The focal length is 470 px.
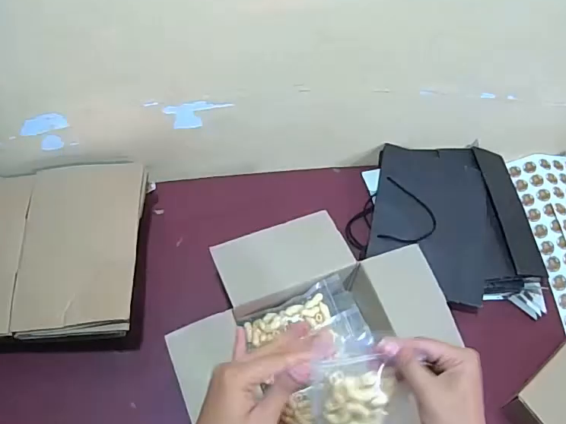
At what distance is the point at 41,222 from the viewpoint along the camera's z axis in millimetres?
682

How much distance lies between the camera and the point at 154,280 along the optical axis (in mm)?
763

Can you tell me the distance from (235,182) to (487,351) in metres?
0.557

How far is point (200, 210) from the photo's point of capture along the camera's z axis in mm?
855

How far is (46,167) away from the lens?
2.497 ft

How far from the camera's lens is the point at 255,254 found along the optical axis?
67.0 cm

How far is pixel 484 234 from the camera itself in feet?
2.570

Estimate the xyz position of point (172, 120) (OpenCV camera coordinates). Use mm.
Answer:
(-185, -158, 767)

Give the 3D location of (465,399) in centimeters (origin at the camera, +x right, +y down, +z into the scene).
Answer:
(14.6, 14.4, 32.8)

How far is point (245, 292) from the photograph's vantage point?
2.091 ft

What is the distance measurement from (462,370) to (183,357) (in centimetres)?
38.1

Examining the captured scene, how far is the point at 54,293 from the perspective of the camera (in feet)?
2.029

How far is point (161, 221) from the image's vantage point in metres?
0.839

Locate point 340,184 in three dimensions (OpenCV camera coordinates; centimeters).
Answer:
(11.1, -5.5, 90.1)

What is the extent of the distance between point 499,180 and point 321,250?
16.82 inches
